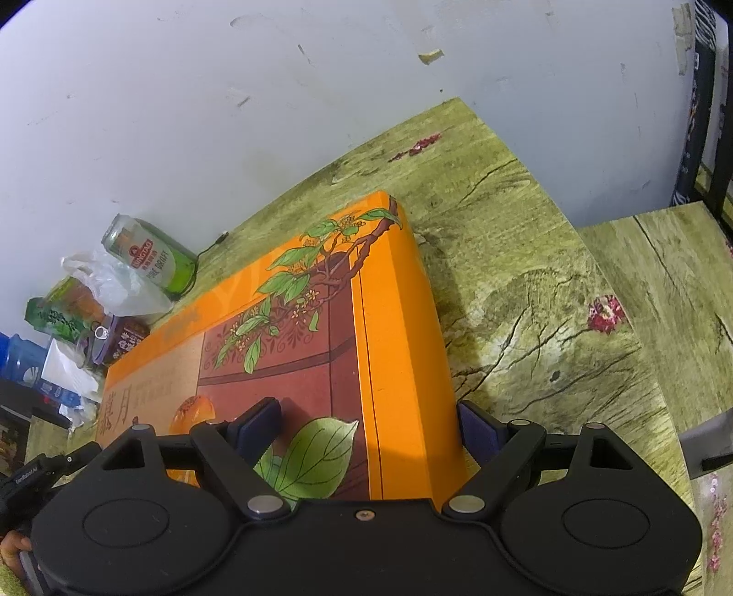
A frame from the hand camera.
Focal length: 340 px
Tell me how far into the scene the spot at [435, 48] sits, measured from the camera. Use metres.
Roughly 0.299 metres
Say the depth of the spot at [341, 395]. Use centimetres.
Roughly 13.5 centimetres
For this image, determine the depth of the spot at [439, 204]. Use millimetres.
Roughly 291 millimetres
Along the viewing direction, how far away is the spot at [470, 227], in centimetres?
Roughly 26.2 centimetres
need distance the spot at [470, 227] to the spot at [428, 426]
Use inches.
Roughly 7.7 inches
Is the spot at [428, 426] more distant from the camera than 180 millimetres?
No
